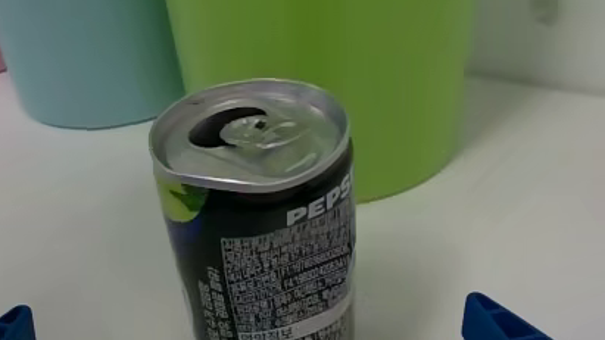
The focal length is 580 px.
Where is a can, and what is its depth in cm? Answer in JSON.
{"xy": [258, 205], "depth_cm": 13.2}
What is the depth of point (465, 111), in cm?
34.2
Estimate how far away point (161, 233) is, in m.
0.280
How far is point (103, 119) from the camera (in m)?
0.371
